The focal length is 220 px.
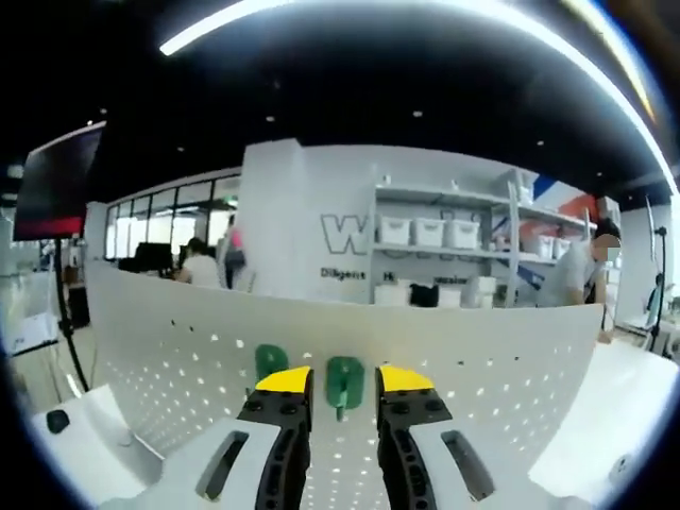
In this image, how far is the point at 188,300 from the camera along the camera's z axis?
5.86 inches

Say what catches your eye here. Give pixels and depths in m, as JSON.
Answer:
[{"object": "green hook", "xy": [344, 384], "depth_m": 0.134}, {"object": "white pegboard", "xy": [446, 367], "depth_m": 0.129}]

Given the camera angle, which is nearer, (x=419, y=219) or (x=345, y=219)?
(x=419, y=219)

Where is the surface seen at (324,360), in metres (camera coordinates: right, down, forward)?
(-0.013, 0.064, 0.138)

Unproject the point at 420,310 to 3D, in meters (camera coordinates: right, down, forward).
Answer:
(0.047, 0.029, 0.130)

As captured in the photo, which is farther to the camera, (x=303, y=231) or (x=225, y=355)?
(x=303, y=231)

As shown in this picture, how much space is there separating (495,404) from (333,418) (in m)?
0.133

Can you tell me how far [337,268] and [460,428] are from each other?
2.617m

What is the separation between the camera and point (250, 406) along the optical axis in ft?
0.222

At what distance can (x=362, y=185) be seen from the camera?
260.4 centimetres

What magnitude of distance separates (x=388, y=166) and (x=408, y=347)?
2763mm

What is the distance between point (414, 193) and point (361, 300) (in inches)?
52.74

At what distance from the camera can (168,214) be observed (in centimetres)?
350.7

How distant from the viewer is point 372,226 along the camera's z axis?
1.991 meters

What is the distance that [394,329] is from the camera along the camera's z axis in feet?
0.434

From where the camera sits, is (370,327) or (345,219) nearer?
(370,327)

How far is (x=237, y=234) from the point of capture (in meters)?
2.472

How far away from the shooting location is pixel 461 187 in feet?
7.931
